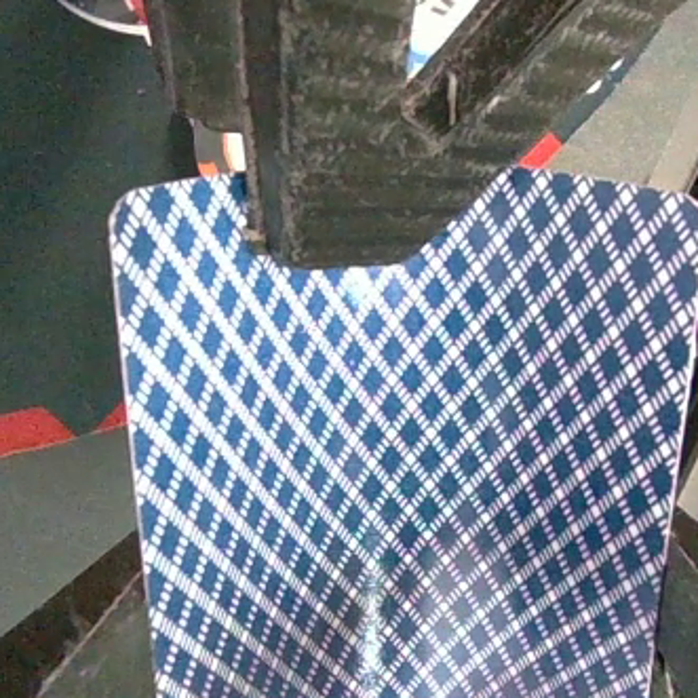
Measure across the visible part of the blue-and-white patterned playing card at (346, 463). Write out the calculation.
True size ≈ 4.8 cm
Opposite edges: (133, 463), (675, 463)
Size in pixels = 675 − 133 = 542 px
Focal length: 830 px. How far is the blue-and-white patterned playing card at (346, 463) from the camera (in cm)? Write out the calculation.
Distance from the camera = focal length × true size ÷ size in pixels = 830 × 4.8 ÷ 542 = 7.4 cm
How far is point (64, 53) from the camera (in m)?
0.18
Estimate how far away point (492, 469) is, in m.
0.08
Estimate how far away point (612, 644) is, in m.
0.08
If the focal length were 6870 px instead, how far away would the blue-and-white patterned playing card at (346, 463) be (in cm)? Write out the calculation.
Distance from the camera = focal length × true size ÷ size in pixels = 6870 × 4.8 ÷ 542 = 60.8 cm
